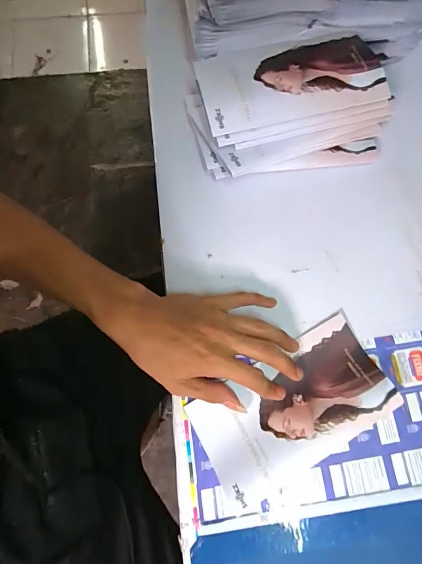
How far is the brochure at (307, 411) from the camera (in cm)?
31.6
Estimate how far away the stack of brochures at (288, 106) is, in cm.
36.2
